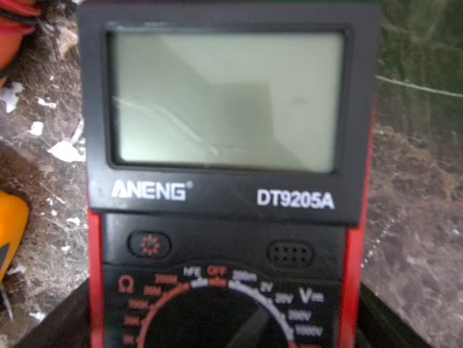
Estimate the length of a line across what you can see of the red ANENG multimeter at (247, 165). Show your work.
Real span: about 6.8 cm
Edge pixels: (87, 165), (369, 165)
Span in pixels = 369 - 87 = 282 px
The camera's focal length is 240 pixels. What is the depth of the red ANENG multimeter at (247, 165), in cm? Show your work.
Depth = focal length * real span / span in pixels = 240 * 6.8 / 282 = 5.8 cm
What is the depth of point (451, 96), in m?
0.12
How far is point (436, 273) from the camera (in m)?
0.13
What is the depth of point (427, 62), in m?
0.12
